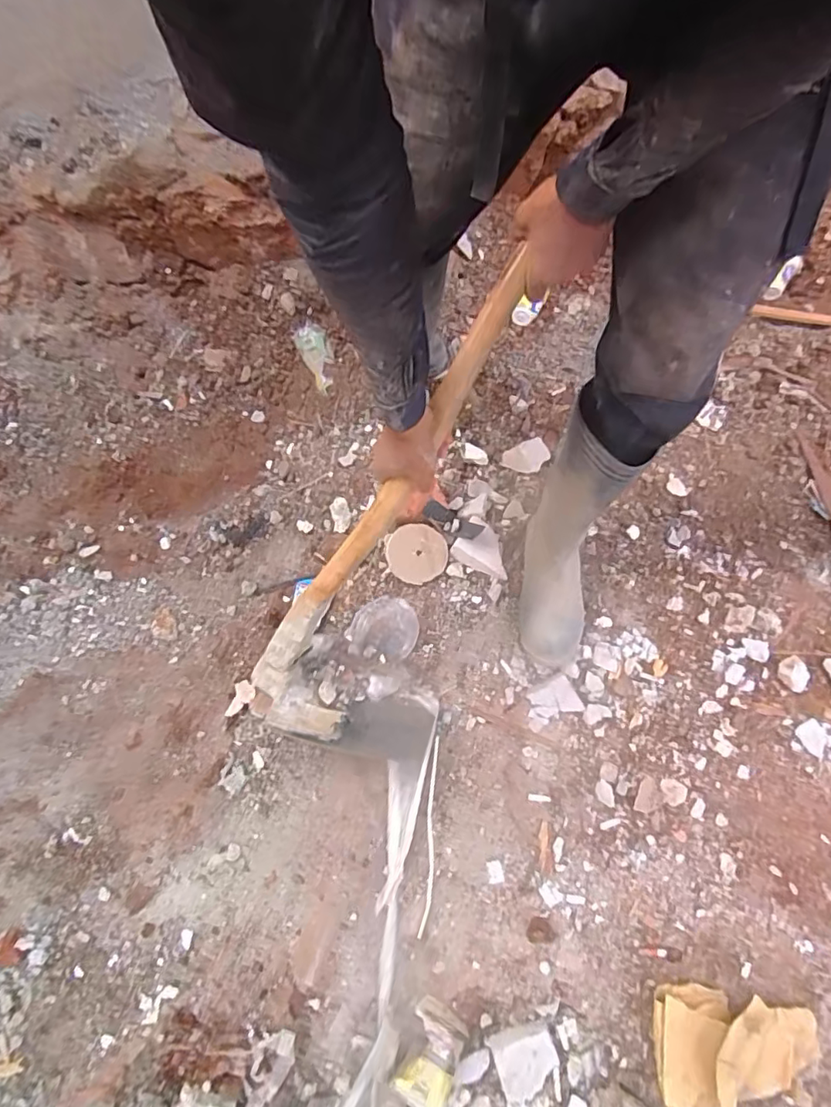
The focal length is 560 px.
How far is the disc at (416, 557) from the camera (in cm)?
97.0
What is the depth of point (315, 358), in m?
1.082
